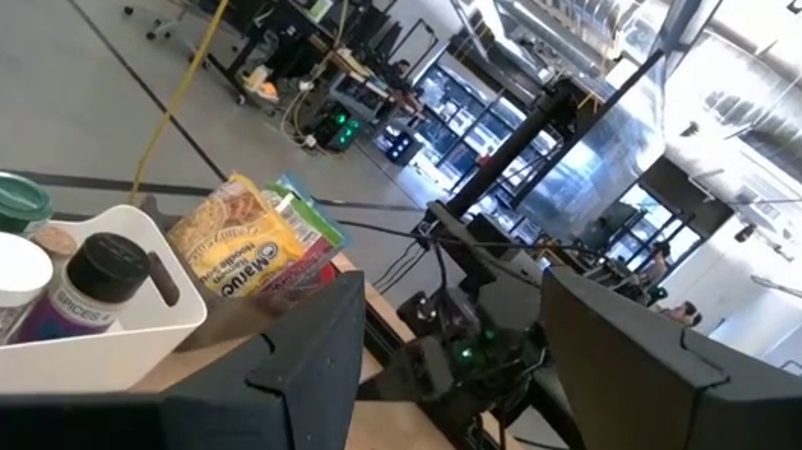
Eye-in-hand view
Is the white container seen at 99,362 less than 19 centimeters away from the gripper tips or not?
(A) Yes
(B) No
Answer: B
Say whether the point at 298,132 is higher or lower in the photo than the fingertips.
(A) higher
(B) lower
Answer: A
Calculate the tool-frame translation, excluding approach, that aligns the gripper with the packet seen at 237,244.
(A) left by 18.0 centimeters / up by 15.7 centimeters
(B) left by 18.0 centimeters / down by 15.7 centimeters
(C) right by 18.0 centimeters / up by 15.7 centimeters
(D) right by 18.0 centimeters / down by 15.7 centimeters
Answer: B
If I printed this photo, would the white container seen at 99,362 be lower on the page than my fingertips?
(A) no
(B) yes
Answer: B
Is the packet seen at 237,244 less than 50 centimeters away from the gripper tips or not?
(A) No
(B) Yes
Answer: B
